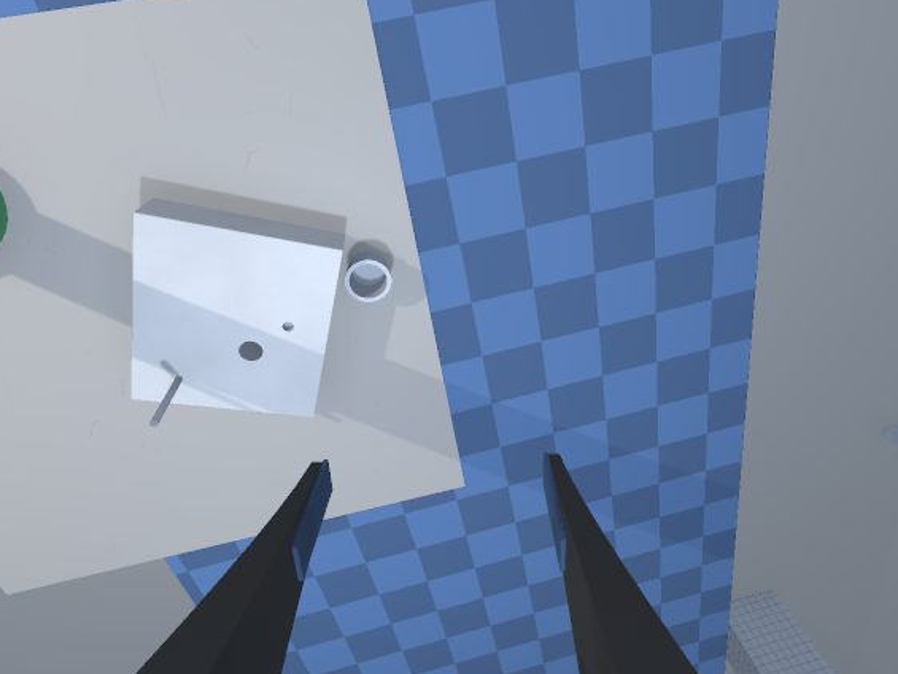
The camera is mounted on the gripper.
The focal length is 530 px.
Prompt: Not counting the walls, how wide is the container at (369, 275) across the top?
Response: 2.8 centimetres

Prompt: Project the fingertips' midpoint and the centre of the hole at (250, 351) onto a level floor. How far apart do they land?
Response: 15.5 centimetres

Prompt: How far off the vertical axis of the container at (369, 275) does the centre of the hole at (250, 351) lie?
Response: 9.8 centimetres

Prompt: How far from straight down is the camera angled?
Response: 31 deg

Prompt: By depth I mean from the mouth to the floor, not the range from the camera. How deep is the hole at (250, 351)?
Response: 2.4 centimetres

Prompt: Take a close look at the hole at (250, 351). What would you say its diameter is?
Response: 1.7 centimetres

